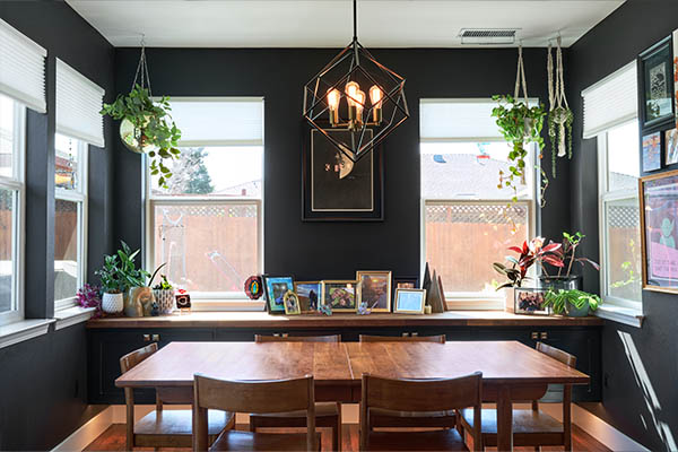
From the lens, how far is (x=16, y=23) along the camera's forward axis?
296cm

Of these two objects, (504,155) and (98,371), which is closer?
(98,371)

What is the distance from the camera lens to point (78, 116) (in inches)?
146

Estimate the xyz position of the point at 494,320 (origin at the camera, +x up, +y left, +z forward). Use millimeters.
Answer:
(-705, -1161, 3850)

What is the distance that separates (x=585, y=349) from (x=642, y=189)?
1.29m

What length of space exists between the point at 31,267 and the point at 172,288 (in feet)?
3.56

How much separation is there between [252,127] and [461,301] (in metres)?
2.32

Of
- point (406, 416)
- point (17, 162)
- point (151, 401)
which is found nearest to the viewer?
point (406, 416)

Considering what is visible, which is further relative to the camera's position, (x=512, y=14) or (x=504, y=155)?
(x=504, y=155)

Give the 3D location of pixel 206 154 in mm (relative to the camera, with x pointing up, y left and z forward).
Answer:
(620, 1147, 4449)

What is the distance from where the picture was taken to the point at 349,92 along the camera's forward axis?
2270 mm

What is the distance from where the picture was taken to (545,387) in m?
2.29

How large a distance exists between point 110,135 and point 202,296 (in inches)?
60.6

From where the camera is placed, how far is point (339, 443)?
2670 millimetres

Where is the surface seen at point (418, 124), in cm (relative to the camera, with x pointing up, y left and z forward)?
(85, -67, 436)

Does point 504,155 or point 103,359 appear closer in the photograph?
point 103,359

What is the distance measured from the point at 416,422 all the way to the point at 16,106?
10.0 feet

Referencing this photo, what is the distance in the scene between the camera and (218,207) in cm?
443

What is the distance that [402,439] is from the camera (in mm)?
2254

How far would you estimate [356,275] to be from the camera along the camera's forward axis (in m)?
4.23

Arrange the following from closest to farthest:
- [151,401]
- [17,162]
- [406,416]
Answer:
[406,416]
[17,162]
[151,401]

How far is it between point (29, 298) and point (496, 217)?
3.55 metres

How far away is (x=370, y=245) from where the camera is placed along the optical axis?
432cm
